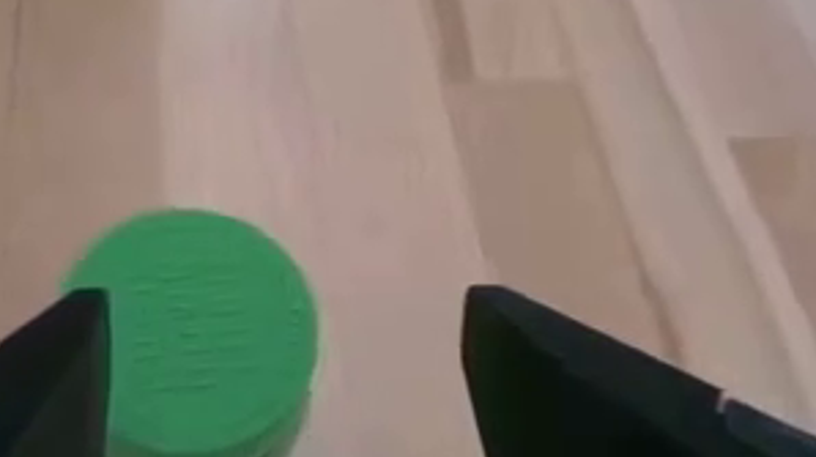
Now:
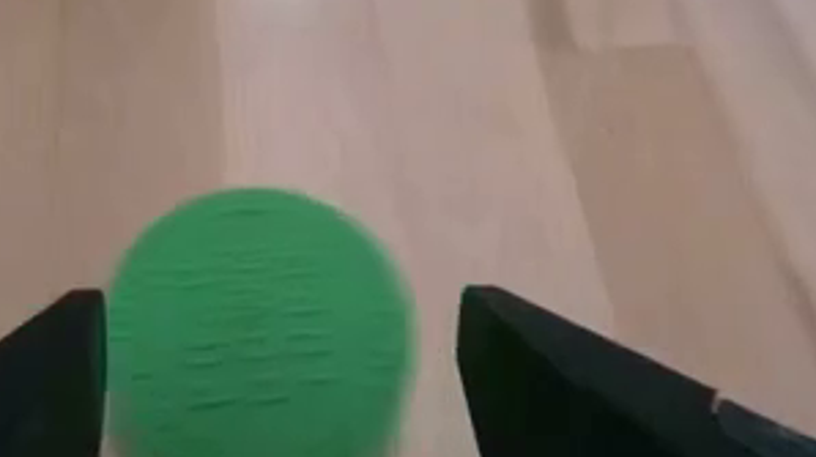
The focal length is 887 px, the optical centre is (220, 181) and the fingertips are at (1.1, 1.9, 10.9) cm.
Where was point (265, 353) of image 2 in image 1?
[197, 346]
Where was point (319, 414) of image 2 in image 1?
[240, 397]
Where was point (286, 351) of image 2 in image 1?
[215, 345]
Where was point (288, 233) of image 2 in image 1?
[217, 246]
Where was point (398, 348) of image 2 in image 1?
[309, 341]
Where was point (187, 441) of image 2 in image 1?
[131, 422]
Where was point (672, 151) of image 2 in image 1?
[555, 175]
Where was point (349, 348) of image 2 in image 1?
[267, 341]
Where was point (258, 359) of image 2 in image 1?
[192, 352]
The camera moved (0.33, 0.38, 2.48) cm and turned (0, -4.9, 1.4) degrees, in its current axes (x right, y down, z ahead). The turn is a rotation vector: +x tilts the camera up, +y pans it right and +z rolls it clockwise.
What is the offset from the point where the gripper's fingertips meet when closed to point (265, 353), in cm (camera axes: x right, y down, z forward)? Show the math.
In image 1: (197, 346)
Lens distortion: small
Without the rotation = (197, 346) rotated by (0, 4.9, -1.4) degrees = (277, 346)
Shift in x = 277 - 265 = 12 px
Pixels from centre = 277 - 220 = 57 px
Depth = (focal length × move right - pixels from centre × move ahead) / shift = (887 × 0.33 - 57 × 2.48) / 12 = (292.71 - 141.36) / 12 = 151.35 / 12 = 12.6 cm
Right of the camera = (x - centre x) × depth / focal length = (265 - 220) × 12.6 / 887 = 0.6 cm
Down from the camera = (y - centre y) × depth / focal length = (353 - 181) × 12.6 / 887 = 2.4 cm
From the fingertips = (right, down, depth) - fingertips = (0.6, 2.4, 12.6) - (1.1, 1.9, 10.9) = (-0.5, 0.5, 1.7) cm
Between the fingers? maybe
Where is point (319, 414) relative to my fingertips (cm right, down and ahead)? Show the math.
In image 1: (240, 397)
Lens distortion: small
Without the rotation = (240, 397) rotated by (0, 4.9, -1.4) degrees = (322, 397)
Shift in y = 397 - 414 = -17 px
Pixels from centre = 397 - 181 = 216 px
Depth = (focal length × move down - pixels from centre × move ahead) / shift = (887 × 0.38 - 216 × 2.48) / (-17) = (337.06 - 535.68) / (-17) = -198.62 / (-17) = 11.7 cm
Right of the camera = (x - centre x) × depth / focal length = (319 - 220) × 11.7 / 887 = 1.3 cm
Down from the camera = (y - centre y) × depth / focal length = (414 - 181) × 11.7 / 887 = 3.1 cm
From the fingertips = (right, down, depth) - fingertips = (1.3, 3.1, 11.7) - (1.1, 1.9, 10.9) = (0.2, 1.2, 0.8) cm
Between the fingers? maybe
